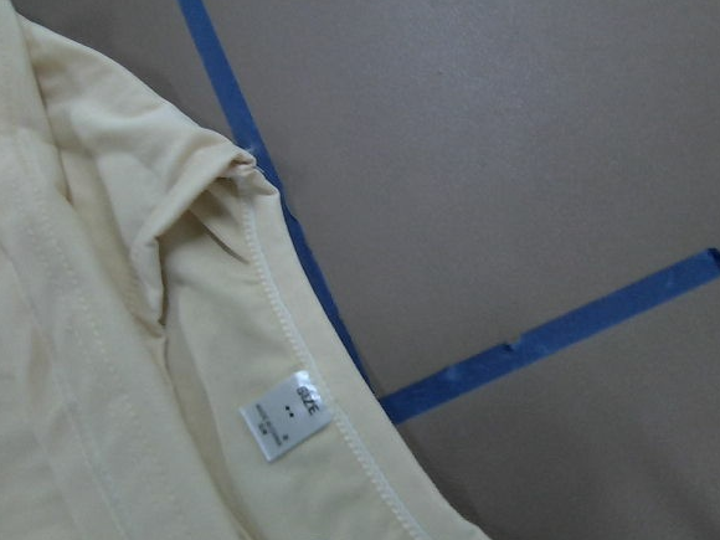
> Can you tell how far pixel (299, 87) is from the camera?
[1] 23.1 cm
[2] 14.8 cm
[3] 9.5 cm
[1] 23.1 cm
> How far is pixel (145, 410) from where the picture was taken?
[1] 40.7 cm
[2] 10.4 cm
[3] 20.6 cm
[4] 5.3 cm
[3] 20.6 cm
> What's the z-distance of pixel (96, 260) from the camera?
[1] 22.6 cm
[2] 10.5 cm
[1] 22.6 cm
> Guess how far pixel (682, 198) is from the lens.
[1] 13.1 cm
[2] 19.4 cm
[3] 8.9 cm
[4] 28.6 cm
[2] 19.4 cm
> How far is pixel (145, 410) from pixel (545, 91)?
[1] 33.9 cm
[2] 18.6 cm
[2] 18.6 cm
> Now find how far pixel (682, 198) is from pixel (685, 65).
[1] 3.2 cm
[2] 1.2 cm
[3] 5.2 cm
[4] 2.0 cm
[3] 5.2 cm
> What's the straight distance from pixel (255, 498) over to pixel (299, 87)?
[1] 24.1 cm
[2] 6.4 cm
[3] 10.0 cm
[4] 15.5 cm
[4] 15.5 cm
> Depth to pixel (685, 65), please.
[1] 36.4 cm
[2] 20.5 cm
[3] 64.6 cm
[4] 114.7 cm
[2] 20.5 cm
